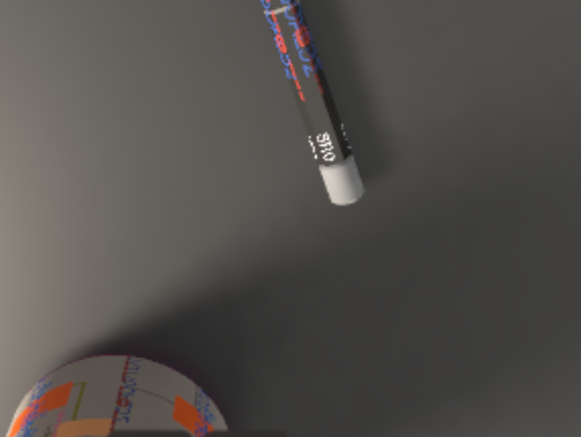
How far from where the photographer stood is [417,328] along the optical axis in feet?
1.173

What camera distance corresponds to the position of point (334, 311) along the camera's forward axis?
35.5 cm

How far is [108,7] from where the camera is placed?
0.317m

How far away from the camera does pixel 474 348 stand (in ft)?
1.183

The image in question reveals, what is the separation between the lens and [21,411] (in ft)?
1.140

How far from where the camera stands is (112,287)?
35.0cm

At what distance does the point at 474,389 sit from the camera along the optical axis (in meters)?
0.366

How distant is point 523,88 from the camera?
12.95 inches

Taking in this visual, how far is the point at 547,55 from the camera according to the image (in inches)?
12.82
